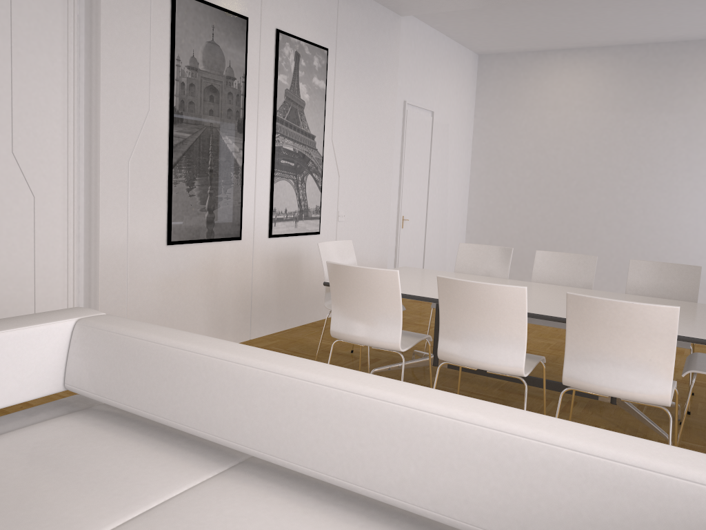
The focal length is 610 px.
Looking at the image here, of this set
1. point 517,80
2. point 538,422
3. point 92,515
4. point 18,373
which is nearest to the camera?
point 538,422

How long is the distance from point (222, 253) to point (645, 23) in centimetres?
594

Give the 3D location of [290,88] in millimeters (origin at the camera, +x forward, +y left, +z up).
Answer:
(5393, 550, 1441)

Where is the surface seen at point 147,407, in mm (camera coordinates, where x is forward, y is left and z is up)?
(1935, 651, -491)

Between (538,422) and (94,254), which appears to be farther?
(94,254)

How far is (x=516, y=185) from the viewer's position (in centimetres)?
940

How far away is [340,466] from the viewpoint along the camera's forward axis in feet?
5.11

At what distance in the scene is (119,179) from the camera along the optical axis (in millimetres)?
4004

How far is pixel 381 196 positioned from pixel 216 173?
8.85 feet

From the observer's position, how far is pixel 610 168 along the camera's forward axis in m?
8.69

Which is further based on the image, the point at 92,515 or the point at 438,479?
the point at 92,515

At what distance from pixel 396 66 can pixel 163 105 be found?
139 inches

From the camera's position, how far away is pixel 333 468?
157cm

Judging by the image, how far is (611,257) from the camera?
345 inches

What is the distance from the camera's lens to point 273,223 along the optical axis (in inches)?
212

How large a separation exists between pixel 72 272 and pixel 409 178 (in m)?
4.83

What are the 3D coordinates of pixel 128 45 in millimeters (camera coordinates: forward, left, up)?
(3960, 1454, 1340)

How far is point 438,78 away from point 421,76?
1.81 ft

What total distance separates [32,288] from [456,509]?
10.6 feet

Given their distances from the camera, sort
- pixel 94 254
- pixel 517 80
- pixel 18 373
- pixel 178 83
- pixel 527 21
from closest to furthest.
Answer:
1. pixel 18 373
2. pixel 94 254
3. pixel 178 83
4. pixel 527 21
5. pixel 517 80

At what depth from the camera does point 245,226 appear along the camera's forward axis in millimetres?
5093

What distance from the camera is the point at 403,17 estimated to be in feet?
24.3

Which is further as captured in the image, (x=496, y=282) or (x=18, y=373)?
(x=496, y=282)
